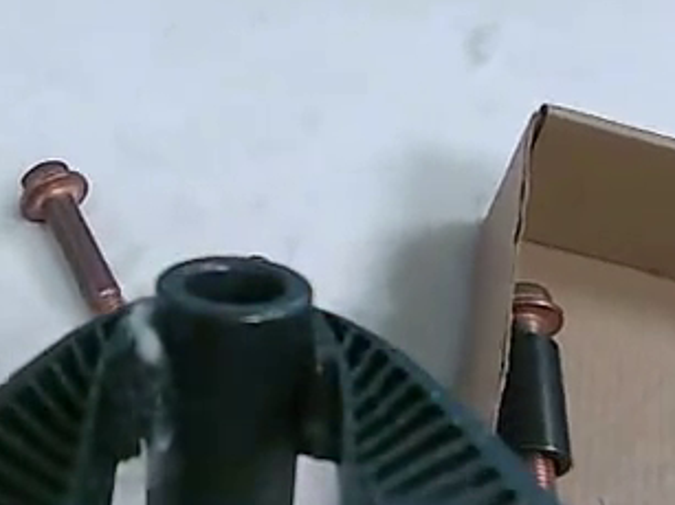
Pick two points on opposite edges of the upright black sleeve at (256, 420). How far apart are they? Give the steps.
True size ≈ 1.9 cm
Endpoints: (155, 419), (312, 421)
Apparent size = √((312 − 155)² + (421 − 419)²) = 157 px
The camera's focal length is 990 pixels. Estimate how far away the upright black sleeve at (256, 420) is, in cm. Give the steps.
Distance from the camera = focal length × true size ÷ apparent size = 990 × 1.9 ÷ 157 = 12.0 cm
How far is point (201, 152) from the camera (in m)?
0.316
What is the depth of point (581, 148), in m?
0.278
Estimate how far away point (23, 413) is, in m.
0.102
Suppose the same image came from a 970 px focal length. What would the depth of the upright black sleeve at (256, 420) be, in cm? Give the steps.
Distance from the camera = focal length × true size ÷ apparent size = 970 × 1.9 ÷ 157 = 11.7 cm
